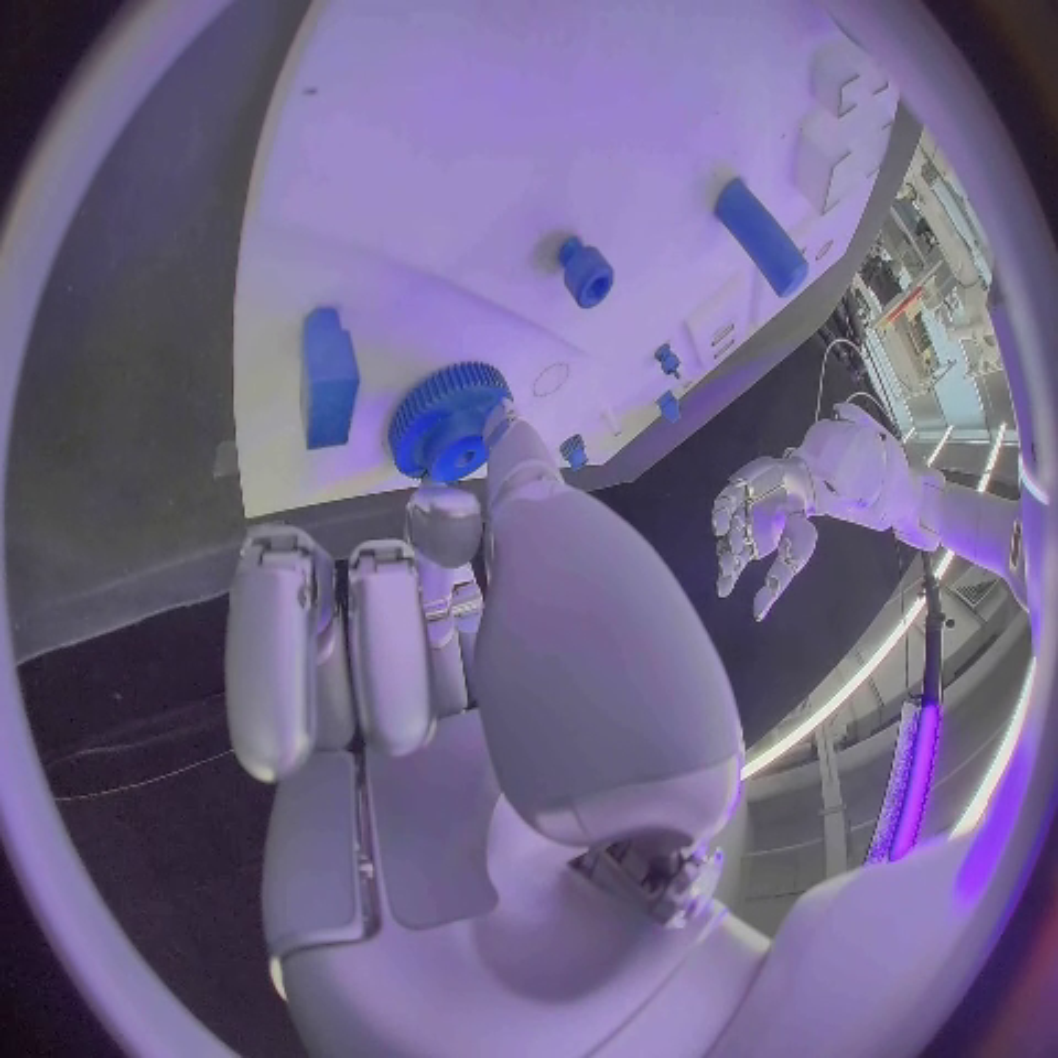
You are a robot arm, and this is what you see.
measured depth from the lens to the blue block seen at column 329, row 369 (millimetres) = 56
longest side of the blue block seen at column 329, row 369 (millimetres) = 30
